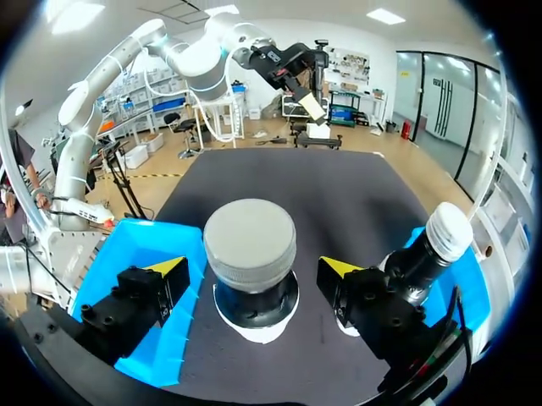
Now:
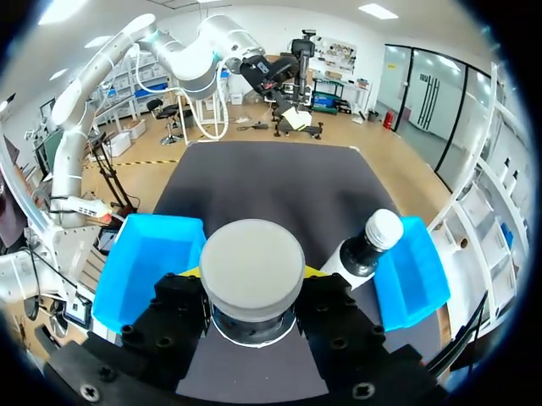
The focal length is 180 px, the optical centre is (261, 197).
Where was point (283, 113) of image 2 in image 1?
[299, 101]
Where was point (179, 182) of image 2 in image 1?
[187, 188]
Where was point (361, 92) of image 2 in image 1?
[377, 103]
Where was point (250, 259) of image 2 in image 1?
moved
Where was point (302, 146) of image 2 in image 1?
[323, 152]
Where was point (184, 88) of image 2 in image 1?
[192, 88]
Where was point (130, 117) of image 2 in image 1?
[148, 131]
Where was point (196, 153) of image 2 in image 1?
[207, 159]
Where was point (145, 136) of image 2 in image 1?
[162, 150]
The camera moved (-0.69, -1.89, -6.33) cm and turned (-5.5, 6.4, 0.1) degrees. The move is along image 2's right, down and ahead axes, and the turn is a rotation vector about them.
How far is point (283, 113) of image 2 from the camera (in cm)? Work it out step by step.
Same point in image 1: (299, 101)
Lens distortion: too large to triangulate
Depth by eye ≈ 29.4 cm
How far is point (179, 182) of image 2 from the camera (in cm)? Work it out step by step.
Same point in image 1: (187, 188)
Lens distortion: too large to triangulate
Depth by eye ≈ 46.9 cm
